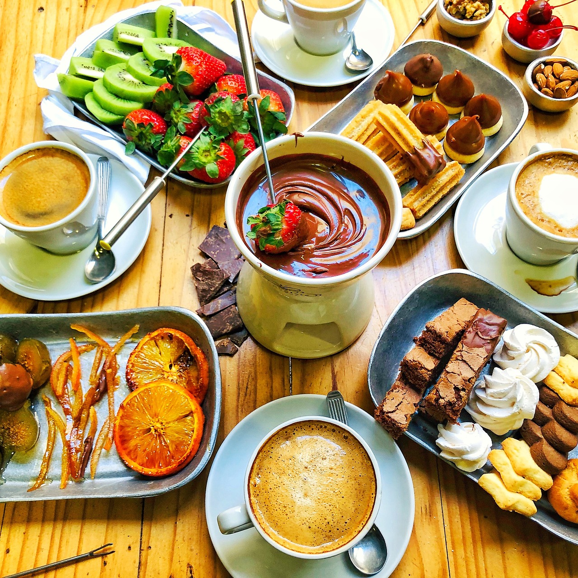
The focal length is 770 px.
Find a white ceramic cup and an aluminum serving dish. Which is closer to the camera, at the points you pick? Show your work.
White ceramic cup: pixel (249, 519), depth ≈ 50.8 cm
Aluminum serving dish: pixel (211, 50), depth ≈ 66.2 cm
Comparison: 50.8 < 66.2
Answer: white ceramic cup
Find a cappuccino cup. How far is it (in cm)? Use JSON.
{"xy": [309, 489], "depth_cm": 52.8}
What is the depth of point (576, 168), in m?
0.604
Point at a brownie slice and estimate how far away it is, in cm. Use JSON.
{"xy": [464, 367], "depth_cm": 56.3}
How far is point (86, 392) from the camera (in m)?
0.586
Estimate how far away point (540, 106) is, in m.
0.673
